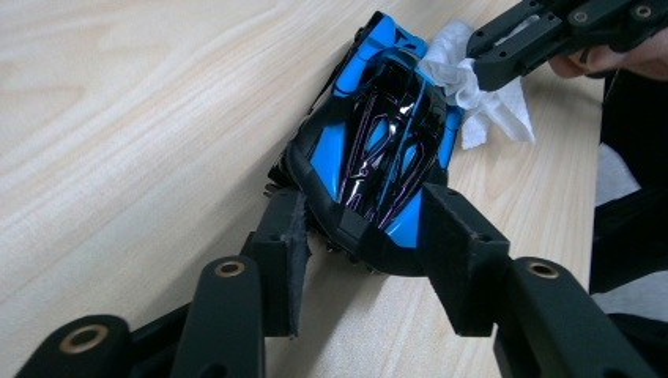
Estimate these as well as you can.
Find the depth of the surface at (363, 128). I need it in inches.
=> 4.5 inches.
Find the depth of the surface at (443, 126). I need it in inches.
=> 5.3 inches.
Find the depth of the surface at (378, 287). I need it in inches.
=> 5.3 inches.
